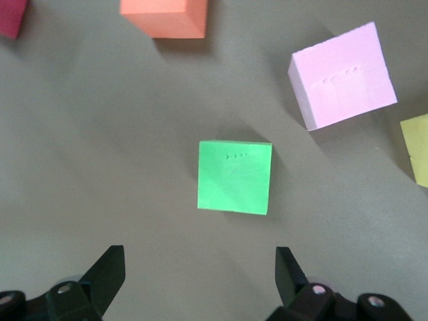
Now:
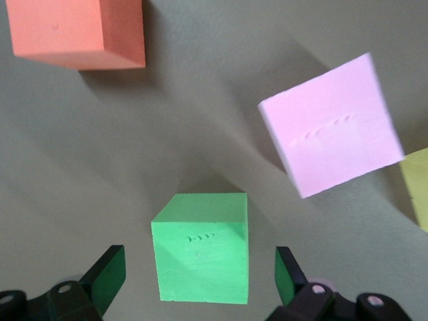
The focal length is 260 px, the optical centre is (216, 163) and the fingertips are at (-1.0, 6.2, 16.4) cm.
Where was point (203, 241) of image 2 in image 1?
[237, 159]
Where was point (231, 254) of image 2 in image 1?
[258, 171]
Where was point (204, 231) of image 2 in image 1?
[239, 151]
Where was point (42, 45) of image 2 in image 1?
[142, 6]
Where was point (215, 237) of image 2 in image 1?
[247, 156]
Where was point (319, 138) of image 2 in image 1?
[334, 83]
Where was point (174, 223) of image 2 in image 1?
[217, 142]
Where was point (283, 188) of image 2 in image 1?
[301, 141]
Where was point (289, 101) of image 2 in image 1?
[313, 54]
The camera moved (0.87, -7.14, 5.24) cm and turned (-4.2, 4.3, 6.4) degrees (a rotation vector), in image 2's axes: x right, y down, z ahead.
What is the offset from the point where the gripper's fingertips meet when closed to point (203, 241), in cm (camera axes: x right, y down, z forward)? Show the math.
Match in image 1: (237, 159)
Lens distortion: small
Without the rotation = (237, 159) rotated by (4.2, -4.3, -6.4) degrees = (216, 139)
Parallax in y = 139 − 241 = -102 px
Pixels from centre = 139 − 163 = -24 px
Depth = (focal length × move down − pixels from centre × move ahead) / parallax = (260 × (-7.14) − (-24) × 5.24) / (-102) = (-1856.4 − (-125.76)) / (-102) = -1730.64 / (-102) = 17.0 cm
Right of the camera = (x − centre x) × depth / focal length = (203 − 216) × 17.0 / 260 = -0.8 cm
Down from the camera = (y − centre y) × depth / focal length = (241 − 163) × 17.0 / 260 = 5.1 cm
Offset = (right, down, depth) − fingertips = (-0.8, 5.1, 17.0) − (-1.0, 6.2, 16.4) = (0.2, -1.1, 0.6) cm
If I closed now, would that point be between the fingertips? maybe
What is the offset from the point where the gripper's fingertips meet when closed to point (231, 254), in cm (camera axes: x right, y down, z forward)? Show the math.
Match in image 1: (258, 171)
Lens distortion: small
Without the rotation = (258, 171) rotated by (4.2, -4.3, -6.4) degrees = (238, 148)
Parallax in y = 148 − 254 = -106 px
Pixels from centre = 148 − 163 = -15 px
Depth = (focal length × move down − pixels from centre × move ahead) / parallax = (260 × (-7.14) − (-15) × 5.24) / (-106) = (-1856.4 − (-78.6)) / (-106) = -1777.8 / (-106) = 16.8 cm
Right of the camera = (x − centre x) × depth / focal length = (231 − 216) × 16.8 / 260 = 1.0 cm
Down from the camera = (y − centre y) × depth / focal length = (254 − 163) × 16.8 / 260 = 5.9 cm
Offset = (right, down, depth) − fingertips = (1.0, 5.9, 16.8) − (-1.0, 6.2, 16.4) = (2.0, -0.3, 0.4) cm
If I closed now, would that point be between the fingertips? maybe
